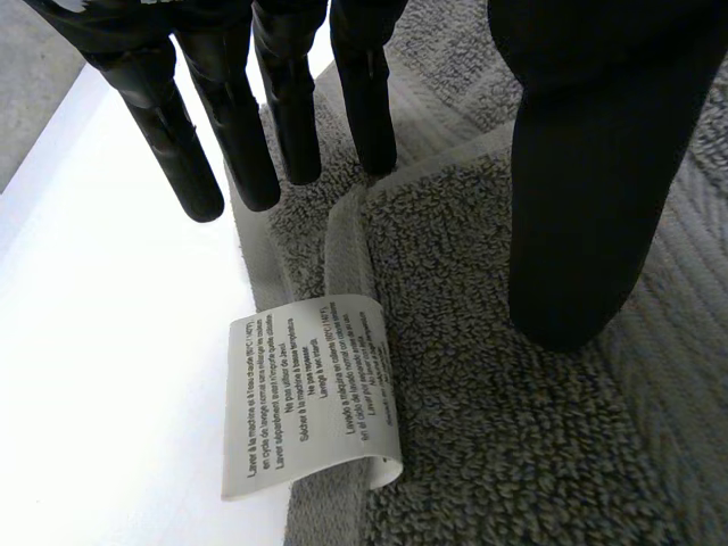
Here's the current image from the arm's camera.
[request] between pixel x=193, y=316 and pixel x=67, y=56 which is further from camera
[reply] Pixel x=67, y=56.
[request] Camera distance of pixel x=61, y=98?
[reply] 54.9 centimetres.
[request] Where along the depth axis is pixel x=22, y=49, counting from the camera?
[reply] 51.4 centimetres.
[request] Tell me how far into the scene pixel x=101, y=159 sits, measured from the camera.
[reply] 43.8 centimetres.
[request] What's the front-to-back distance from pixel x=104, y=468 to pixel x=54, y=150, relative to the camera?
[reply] 20.0 centimetres.
